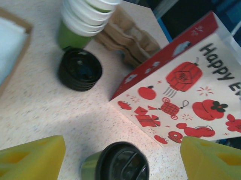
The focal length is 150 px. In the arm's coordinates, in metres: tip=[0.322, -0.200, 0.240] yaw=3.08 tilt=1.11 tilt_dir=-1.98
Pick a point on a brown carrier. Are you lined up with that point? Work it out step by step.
Brown carrier: at (124, 35)
Spot straight below the gripper: (49, 162)
Offset right in the image ~ 0.089 m
Offset up in the image ~ 0.291 m
Image right, in the arm's axes = (cos(yaw), sin(yaw)) = (cos(3.08), sin(3.08)) = (-0.998, 0.062)
Image up, in the arm's axes = (-sin(yaw), cos(yaw)) = (-0.062, -0.998)
Move = offset right * image right + offset up * image up = 0.089 * (-0.998, 0.062) + 0.291 * (-0.062, -0.998) = (-0.107, -0.285) m
New position = tip + move = (0.322, -0.200) + (-0.107, -0.285) = (0.215, -0.485) m
Length of the move = sqrt((-0.107)**2 + (-0.285)**2) = 0.304 m
Lined up (within 0.02 m)? 0.304 >= 0.02, so no
